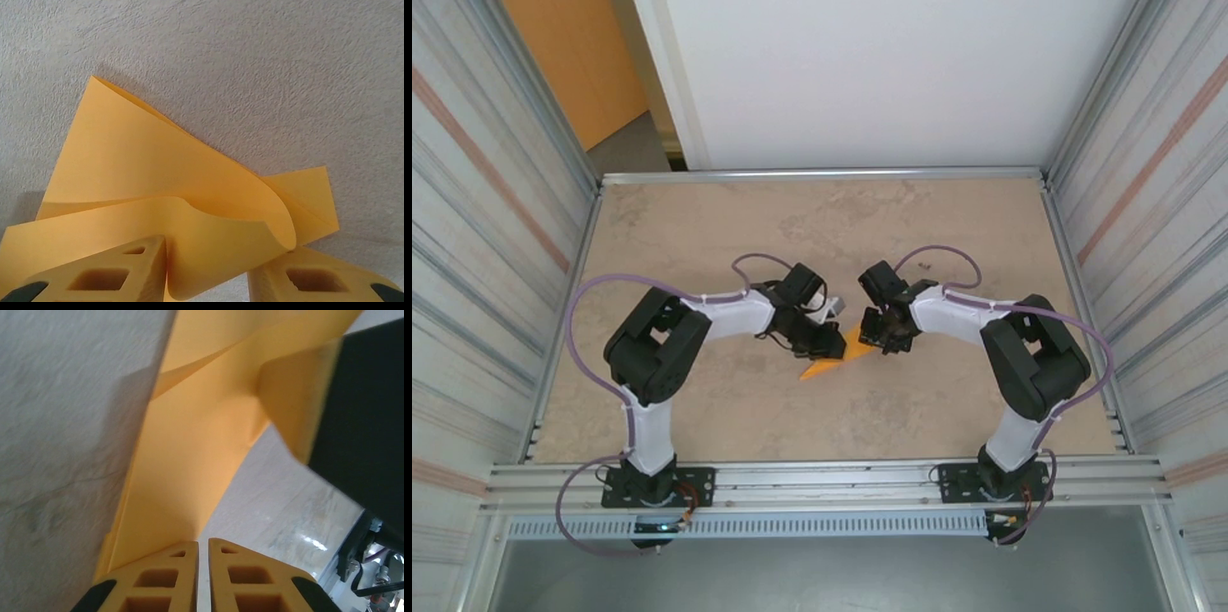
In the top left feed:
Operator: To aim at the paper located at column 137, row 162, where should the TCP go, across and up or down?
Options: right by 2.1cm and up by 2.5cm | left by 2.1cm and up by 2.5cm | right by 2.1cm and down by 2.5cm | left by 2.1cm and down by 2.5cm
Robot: left by 2.1cm and up by 2.5cm
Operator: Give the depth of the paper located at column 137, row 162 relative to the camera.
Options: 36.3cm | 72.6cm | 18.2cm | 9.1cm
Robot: 9.1cm
